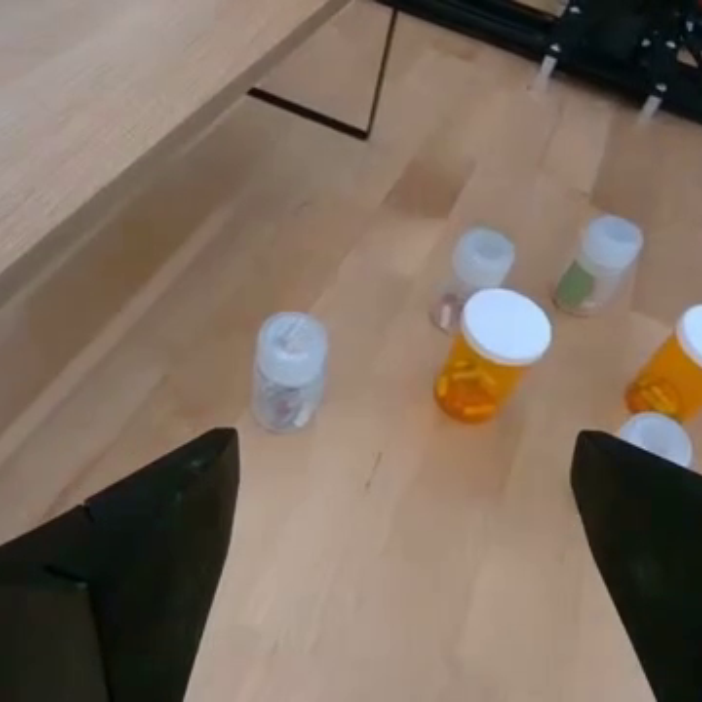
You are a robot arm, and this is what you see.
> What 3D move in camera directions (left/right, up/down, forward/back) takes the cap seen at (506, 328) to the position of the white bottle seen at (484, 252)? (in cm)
Left by 0.1 centimeters, then up by 4.5 centimeters, then forward by 4.2 centimeters
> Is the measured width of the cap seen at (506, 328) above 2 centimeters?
Yes
